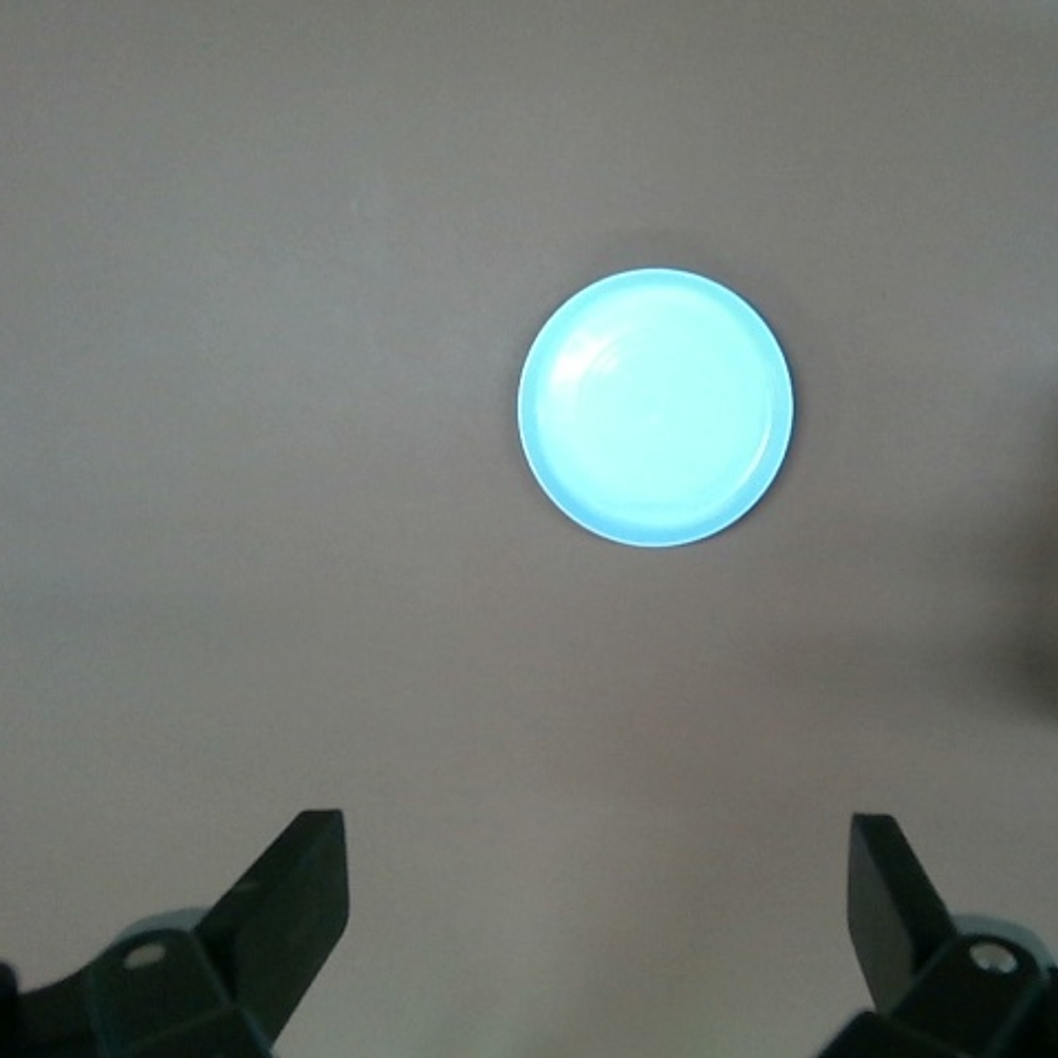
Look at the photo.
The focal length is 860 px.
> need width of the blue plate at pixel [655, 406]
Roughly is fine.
Approx. 19 cm
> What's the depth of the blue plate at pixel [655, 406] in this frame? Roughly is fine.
Approx. 59 cm
